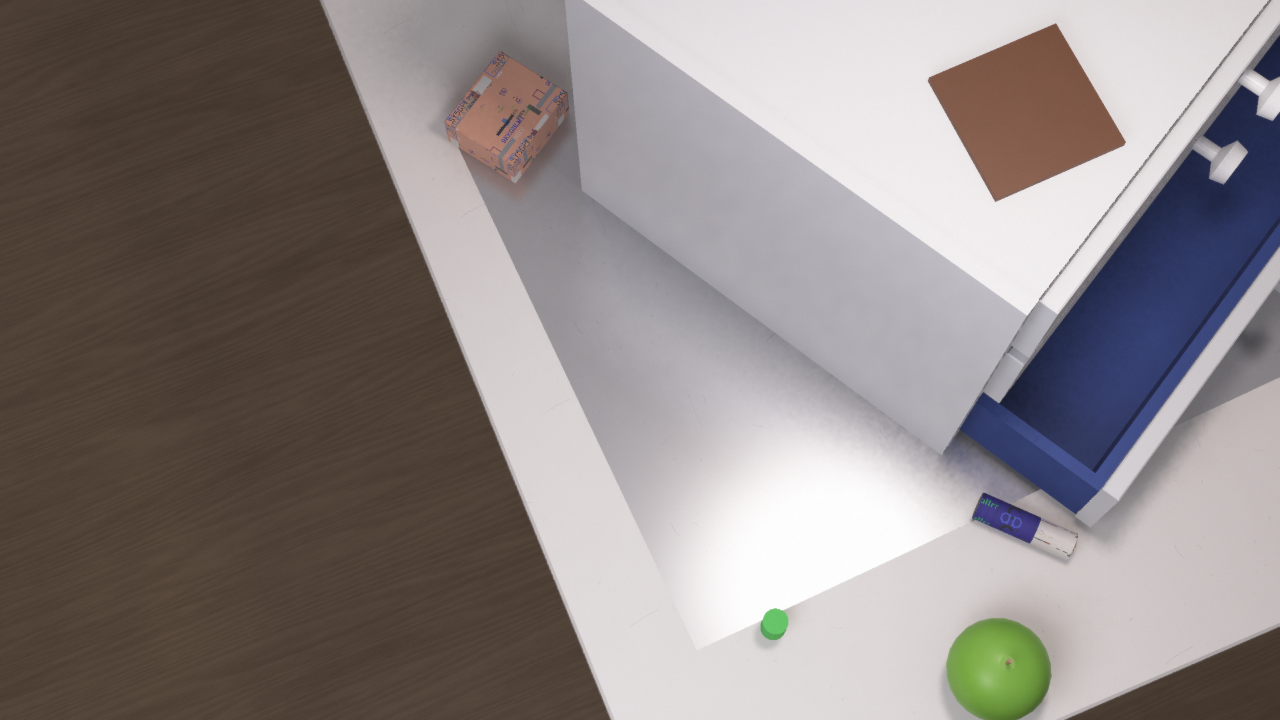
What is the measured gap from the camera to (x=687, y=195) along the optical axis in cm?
110.9

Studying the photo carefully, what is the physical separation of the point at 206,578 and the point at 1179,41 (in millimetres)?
1292

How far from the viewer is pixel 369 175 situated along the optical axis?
207.6 cm

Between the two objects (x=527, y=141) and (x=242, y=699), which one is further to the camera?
(x=242, y=699)

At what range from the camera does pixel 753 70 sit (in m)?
0.96

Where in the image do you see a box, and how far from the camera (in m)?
(507,116), 1.223 m

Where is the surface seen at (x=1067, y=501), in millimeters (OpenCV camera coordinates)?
(271, 90, 1152)

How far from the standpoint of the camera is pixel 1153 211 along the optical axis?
122.0 centimetres

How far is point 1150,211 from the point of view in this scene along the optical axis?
1.22m

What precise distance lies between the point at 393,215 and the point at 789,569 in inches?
40.09

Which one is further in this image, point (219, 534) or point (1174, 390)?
point (219, 534)

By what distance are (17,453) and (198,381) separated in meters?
0.21

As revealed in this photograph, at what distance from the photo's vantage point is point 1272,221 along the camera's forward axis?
1.22m

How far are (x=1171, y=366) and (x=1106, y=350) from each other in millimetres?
50

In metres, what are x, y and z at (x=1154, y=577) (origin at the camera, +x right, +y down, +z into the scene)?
(0.328, 0.139, 1.160)

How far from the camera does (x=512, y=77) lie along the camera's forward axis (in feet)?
4.04

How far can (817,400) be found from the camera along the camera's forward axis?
1.20 meters

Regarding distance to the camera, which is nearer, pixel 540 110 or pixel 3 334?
pixel 540 110

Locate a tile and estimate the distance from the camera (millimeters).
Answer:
[1026, 112], 946 millimeters
